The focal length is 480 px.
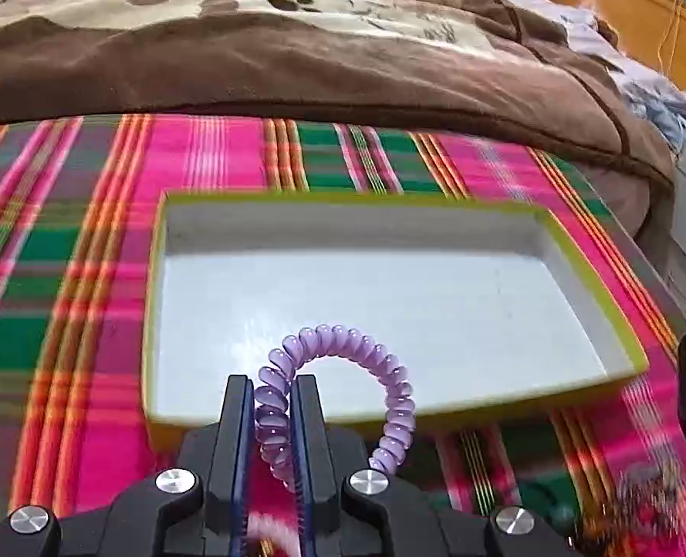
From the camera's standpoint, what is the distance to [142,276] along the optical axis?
0.836ft

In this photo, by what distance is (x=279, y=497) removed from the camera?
0.609 feet

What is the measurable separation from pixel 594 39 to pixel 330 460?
1740mm

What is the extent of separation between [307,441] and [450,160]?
1.249 ft

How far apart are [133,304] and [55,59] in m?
0.56

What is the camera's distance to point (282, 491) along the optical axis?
188 millimetres

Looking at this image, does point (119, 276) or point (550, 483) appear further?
point (119, 276)

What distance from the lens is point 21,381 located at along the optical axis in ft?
0.62

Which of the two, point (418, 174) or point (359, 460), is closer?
point (359, 460)

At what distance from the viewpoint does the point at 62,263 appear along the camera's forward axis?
247mm

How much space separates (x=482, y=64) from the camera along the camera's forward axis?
898 mm

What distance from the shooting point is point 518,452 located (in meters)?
0.23

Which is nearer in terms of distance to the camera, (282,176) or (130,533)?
(130,533)

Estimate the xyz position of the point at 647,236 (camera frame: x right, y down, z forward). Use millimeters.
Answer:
(784, -99, 1030)

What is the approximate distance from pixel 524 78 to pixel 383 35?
0.31m

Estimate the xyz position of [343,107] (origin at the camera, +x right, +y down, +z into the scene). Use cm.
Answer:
(0.6, -25.9, 69.1)

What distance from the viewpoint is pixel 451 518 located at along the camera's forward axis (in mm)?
73
